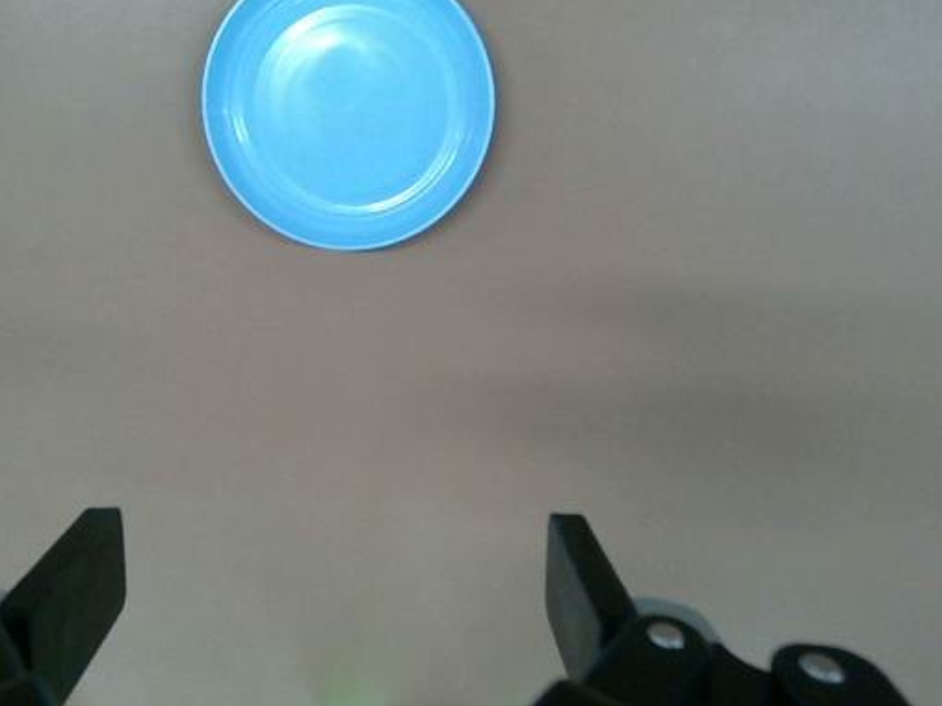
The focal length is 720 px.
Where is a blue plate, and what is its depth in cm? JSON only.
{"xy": [350, 95], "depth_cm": 50.4}
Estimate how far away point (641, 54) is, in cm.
49.7
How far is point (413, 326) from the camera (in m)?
0.546
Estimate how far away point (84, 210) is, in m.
0.535
